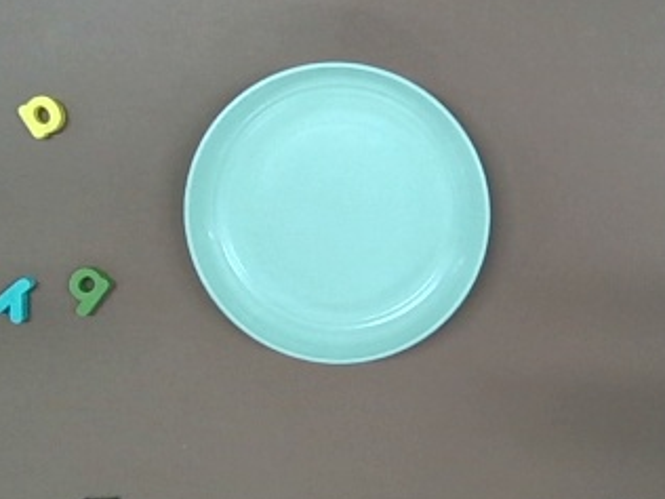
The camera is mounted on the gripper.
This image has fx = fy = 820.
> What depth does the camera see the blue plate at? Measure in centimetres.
54.9 cm.
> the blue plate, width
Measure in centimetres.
19.8 cm wide.
